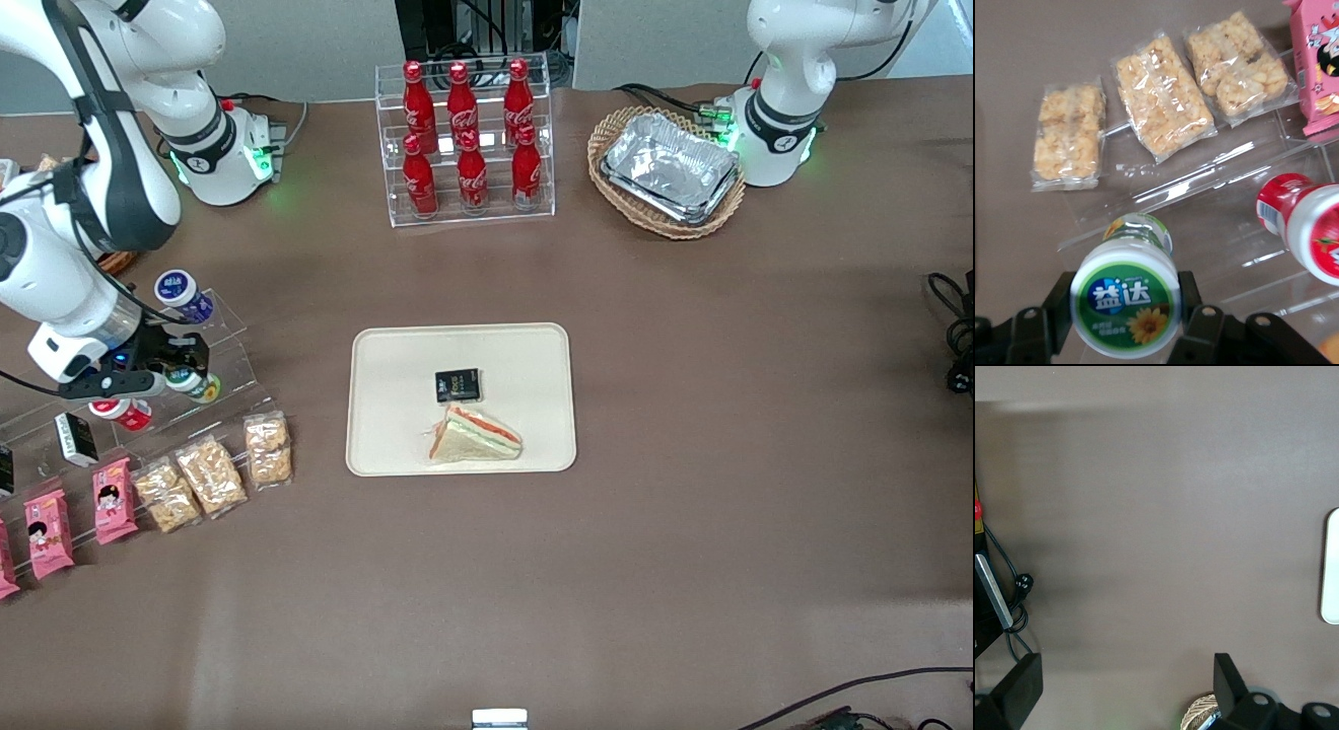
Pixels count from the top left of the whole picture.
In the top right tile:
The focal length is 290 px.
Operator: what depth is the red-lidded bottle at (x=1338, y=236) at
Measure in centimeters.
Robot: Around 15.7 centimetres.
Operator: Compare the depth of point (x=1051, y=149) and the green gum at (x=1123, y=304); which is closer to the camera?
Robot: The green gum at (x=1123, y=304).
Operator: Check the photo: how much farther is point (x=1069, y=208) than point (x=1107, y=297) (centimeters)?
Robot: Around 19.9 centimetres.
Operator: Between the red-lidded bottle at (x=1338, y=236) and the green gum at (x=1123, y=304), what's the distance (centimeters)?
Robot: Around 11.8 centimetres.
